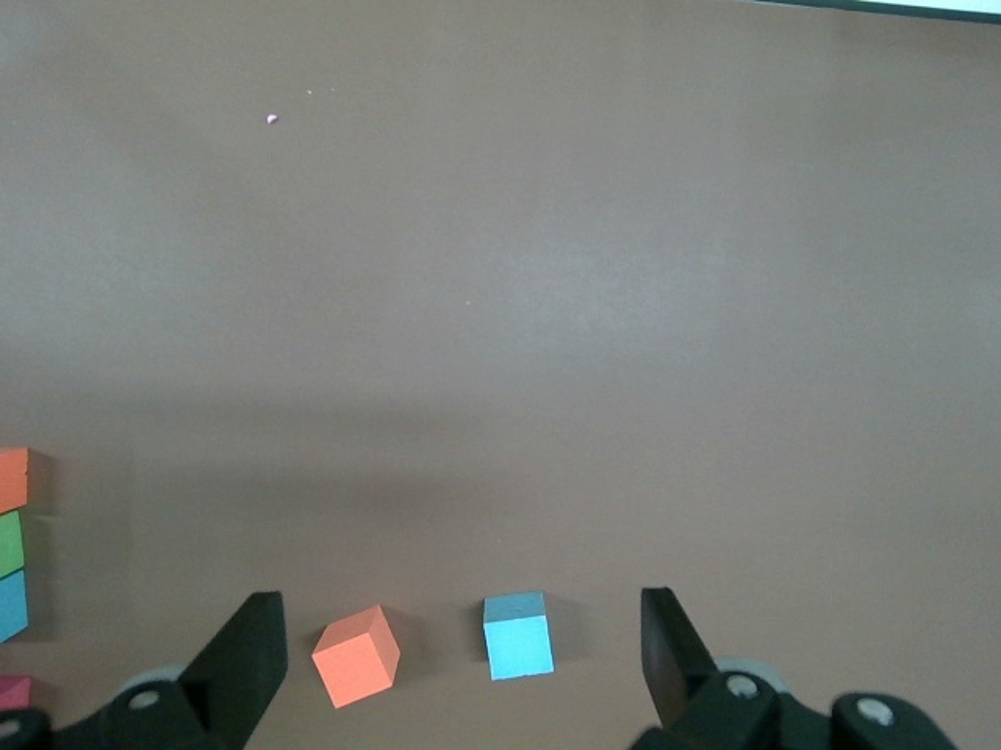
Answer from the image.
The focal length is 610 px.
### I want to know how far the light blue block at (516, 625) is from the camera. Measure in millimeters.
around 581 millimeters

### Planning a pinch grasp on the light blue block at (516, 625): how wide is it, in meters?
around 0.059 meters

